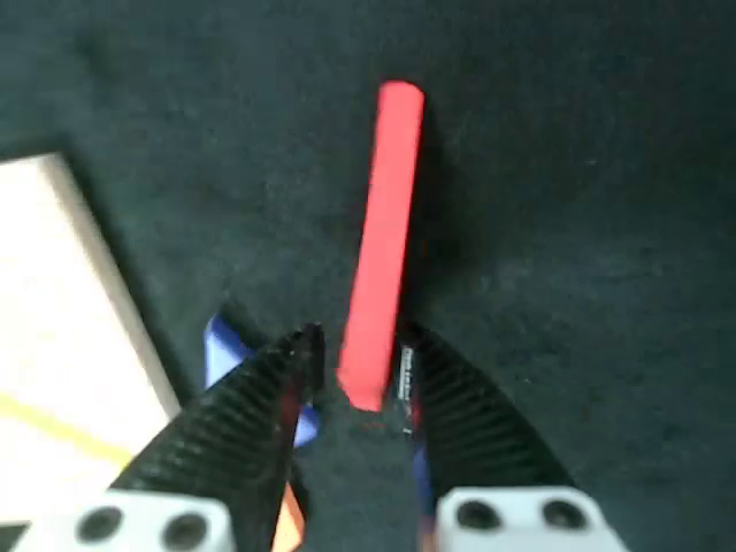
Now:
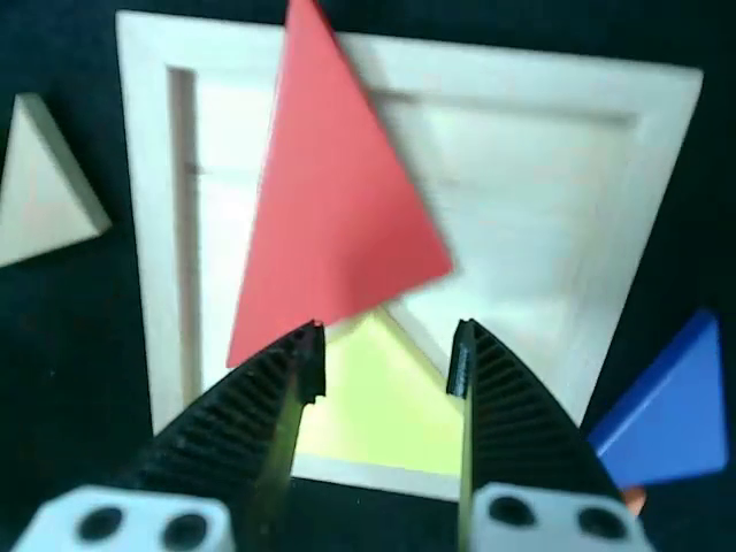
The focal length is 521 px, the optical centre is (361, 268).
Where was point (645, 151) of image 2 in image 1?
[71, 220]
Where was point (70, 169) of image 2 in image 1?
out of view
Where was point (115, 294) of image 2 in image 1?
out of view
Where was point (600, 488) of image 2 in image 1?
on the gripper
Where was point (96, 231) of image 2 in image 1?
out of view
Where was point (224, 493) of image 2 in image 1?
on the gripper
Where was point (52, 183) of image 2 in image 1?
out of view
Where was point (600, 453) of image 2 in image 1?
hidden
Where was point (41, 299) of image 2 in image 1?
out of view
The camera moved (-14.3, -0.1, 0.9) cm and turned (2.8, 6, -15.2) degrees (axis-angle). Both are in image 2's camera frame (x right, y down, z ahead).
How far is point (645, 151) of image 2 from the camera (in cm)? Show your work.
Same point in image 1: (71, 220)
Lens distortion: small
With the camera's turn undone = (71, 220) rotated by (-2.8, -6, 15.2) degrees = (19, 157)
Disparity in x = 19 − 645 = -626 px
Pixels from centre = 19 − 361 = -342 px
Depth = (focal length × move right − pixels from centre × move ahead) / disparity = (521 × (-14.3) − (-342) × 0.9) / (-626) = (-7450.3 − (-307.8)) / (-626) = -7142.5 / (-626) = 11.4 cm
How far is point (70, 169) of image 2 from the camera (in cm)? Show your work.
Same point in image 1: out of view, so can't triangulate
Estimated depth ≈ 12.9 cm
